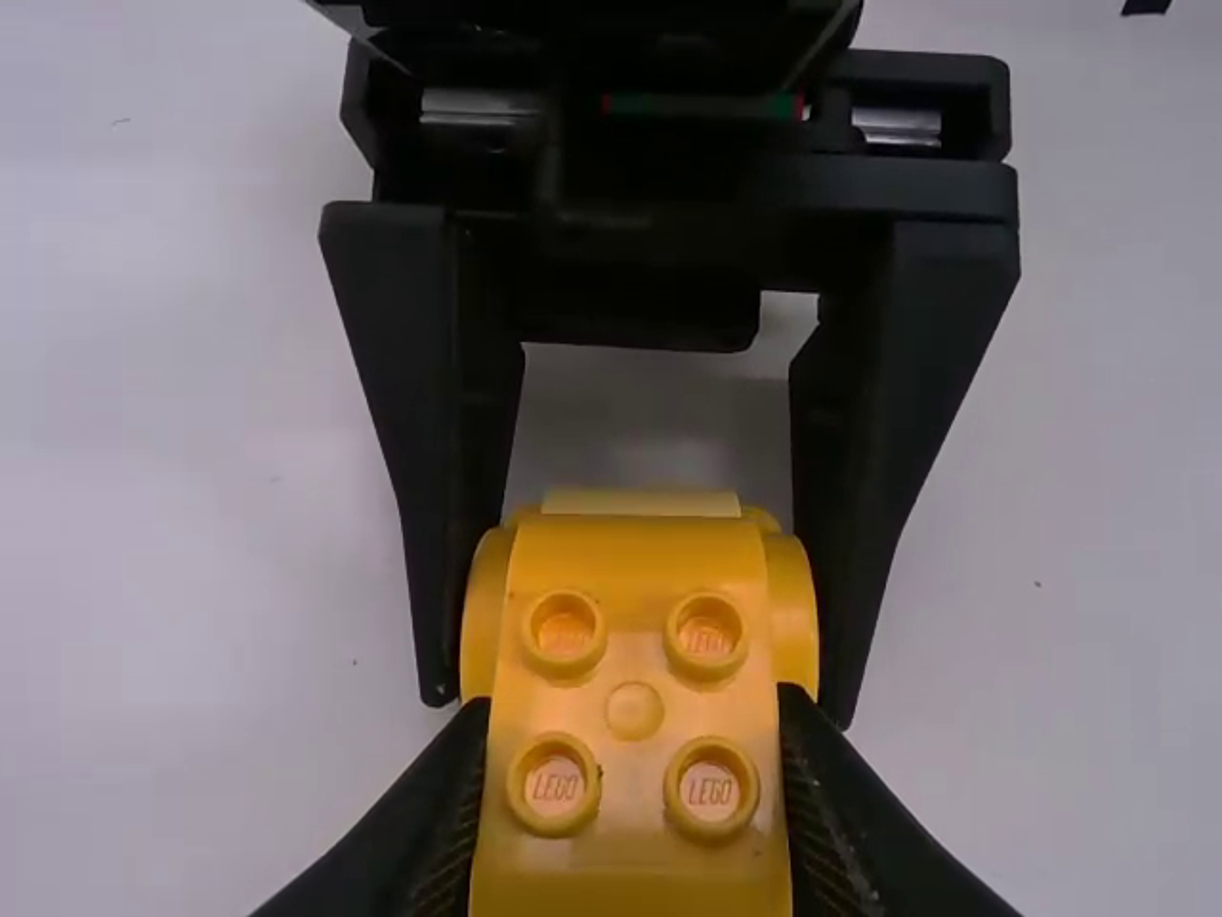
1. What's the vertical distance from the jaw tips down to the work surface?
1.5 inches.
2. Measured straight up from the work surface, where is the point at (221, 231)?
0.0 inches.
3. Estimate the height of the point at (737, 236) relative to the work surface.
2.4 inches.
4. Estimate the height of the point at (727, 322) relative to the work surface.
1.1 inches.
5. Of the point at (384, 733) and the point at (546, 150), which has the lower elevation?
The point at (384, 733).
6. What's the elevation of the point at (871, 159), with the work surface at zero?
2.9 inches.
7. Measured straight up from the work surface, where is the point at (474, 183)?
2.6 inches.
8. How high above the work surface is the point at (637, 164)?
2.8 inches.
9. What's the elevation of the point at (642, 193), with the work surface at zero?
2.7 inches.
